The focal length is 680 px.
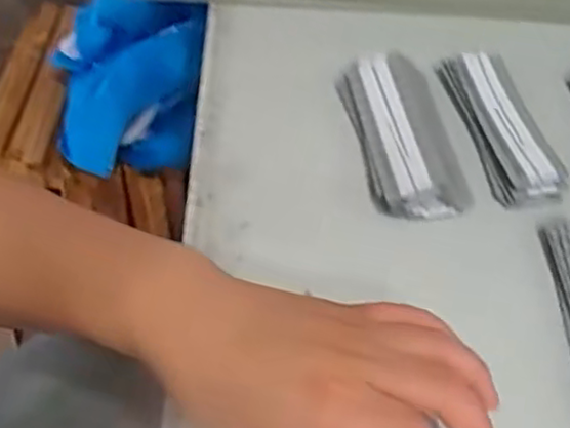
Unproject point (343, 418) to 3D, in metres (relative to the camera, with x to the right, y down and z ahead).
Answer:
(0.023, 0.079, 0.259)

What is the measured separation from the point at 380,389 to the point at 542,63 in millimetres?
359

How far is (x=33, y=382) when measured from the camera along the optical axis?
0.422 m

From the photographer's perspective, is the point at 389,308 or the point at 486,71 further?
the point at 486,71

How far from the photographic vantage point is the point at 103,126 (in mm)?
865

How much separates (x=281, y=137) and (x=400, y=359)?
231 millimetres

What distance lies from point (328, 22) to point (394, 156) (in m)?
0.184

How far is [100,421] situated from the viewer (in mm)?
416

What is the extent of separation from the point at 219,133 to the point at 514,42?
252mm

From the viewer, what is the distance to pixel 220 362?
10.59 inches

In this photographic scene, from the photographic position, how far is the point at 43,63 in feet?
3.269

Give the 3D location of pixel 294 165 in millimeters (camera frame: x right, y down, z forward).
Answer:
(9, -30, 447)

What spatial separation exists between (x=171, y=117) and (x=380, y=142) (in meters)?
0.420

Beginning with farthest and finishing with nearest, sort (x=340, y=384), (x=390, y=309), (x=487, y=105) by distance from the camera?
1. (x=487, y=105)
2. (x=390, y=309)
3. (x=340, y=384)

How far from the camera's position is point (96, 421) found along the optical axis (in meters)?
0.416

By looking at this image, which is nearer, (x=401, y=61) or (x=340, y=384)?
(x=340, y=384)

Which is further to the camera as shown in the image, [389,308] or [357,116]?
[357,116]

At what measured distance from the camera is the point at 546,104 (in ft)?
1.702

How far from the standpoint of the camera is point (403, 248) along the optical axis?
1.369ft

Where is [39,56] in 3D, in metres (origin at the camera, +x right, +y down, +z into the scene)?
(-0.316, -0.206, 1.015)

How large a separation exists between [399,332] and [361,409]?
1.65 inches

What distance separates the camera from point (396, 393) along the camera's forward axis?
26.6cm

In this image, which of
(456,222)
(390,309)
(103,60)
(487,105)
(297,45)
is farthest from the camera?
(103,60)
